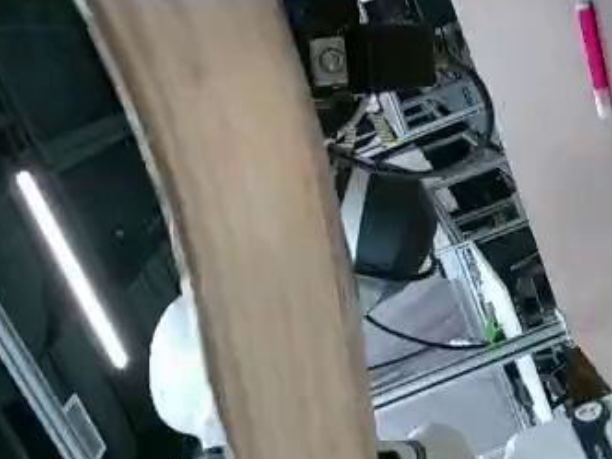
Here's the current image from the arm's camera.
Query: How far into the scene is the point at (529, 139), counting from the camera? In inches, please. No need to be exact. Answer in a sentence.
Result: The z-distance from the camera to the point at (529, 139) is 47 in.
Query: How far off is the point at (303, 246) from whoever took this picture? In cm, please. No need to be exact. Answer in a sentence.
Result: The camera sees the point at (303, 246) at a depth of 9 cm.
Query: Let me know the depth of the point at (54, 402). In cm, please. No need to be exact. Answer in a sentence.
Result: The distance between the lens and the point at (54, 402) is 168 cm.
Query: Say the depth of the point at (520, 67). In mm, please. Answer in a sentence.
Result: The point at (520, 67) lies at roughly 1080 mm from the camera.
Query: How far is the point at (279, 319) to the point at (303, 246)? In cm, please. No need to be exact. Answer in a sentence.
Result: Measured point to point, the point at (279, 319) and the point at (303, 246) are 1 cm apart.
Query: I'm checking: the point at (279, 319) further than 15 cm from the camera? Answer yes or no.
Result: no
